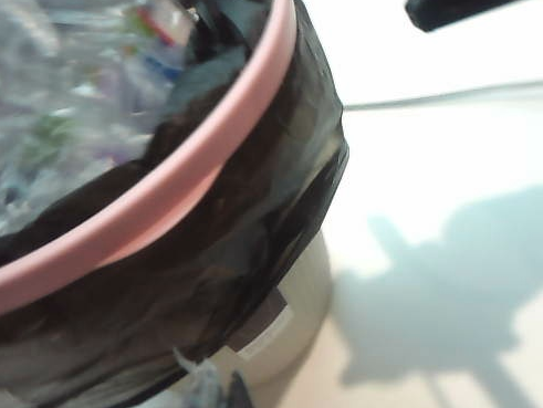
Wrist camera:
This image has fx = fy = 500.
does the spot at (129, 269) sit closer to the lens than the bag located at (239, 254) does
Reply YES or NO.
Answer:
YES
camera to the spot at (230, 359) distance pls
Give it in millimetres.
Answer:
326
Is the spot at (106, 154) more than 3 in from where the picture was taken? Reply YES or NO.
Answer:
YES
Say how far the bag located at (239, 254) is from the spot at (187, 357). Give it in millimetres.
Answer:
65
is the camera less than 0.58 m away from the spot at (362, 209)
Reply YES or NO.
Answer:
YES
